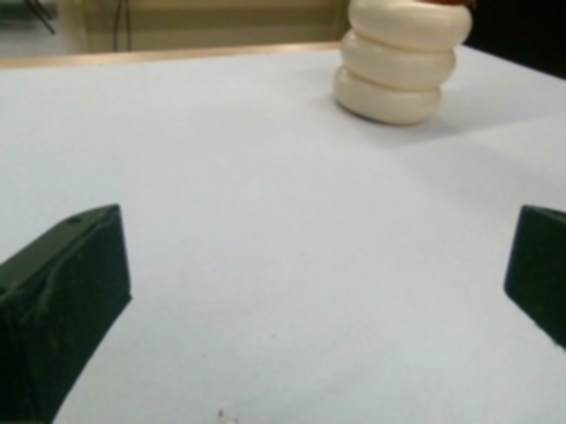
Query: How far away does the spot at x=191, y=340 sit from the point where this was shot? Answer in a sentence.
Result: The spot at x=191, y=340 lies at roughly 6.1 inches from the camera.
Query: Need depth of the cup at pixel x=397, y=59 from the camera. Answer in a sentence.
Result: The z-distance from the camera to the cup at pixel x=397, y=59 is 12.4 inches.
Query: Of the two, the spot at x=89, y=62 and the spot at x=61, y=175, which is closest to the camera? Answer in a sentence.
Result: Of the spot at x=89, y=62 and the spot at x=61, y=175, the one in front from the camera's view is the spot at x=61, y=175.
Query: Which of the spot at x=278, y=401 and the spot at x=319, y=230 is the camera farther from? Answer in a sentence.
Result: Of the pair the spot at x=278, y=401 and the spot at x=319, y=230, the one farther out is the spot at x=319, y=230.
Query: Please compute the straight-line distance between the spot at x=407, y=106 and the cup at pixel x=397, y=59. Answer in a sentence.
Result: Going straight from the spot at x=407, y=106 to the cup at pixel x=397, y=59 covers 1.7 inches.
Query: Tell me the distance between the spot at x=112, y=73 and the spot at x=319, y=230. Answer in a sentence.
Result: The actual distance between the spot at x=112, y=73 and the spot at x=319, y=230 is close to 11.0 inches.
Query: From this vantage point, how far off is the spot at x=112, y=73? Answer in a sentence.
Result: From the viewpoint of this photo, the spot at x=112, y=73 is 14.5 inches away.
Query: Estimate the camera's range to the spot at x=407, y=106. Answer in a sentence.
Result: The spot at x=407, y=106 has a depth from the camera of 13.2 inches.
